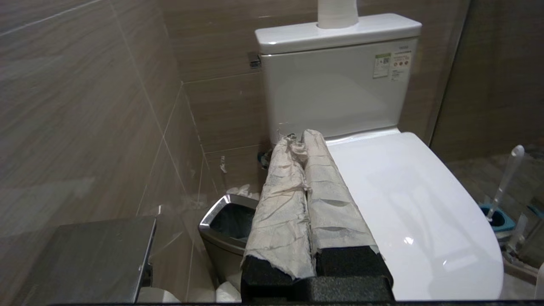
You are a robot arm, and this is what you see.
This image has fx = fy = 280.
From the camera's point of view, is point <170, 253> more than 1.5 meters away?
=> No.
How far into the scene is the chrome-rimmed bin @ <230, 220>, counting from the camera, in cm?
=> Approximately 90.8 centimeters.
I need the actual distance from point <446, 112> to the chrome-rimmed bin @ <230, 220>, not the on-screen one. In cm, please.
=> Approximately 95.8 centimeters.
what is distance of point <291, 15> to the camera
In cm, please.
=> Approximately 88.7 centimeters.
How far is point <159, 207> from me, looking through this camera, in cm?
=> Approximately 59.8 centimeters.
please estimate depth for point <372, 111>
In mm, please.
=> Approximately 832 millimeters.
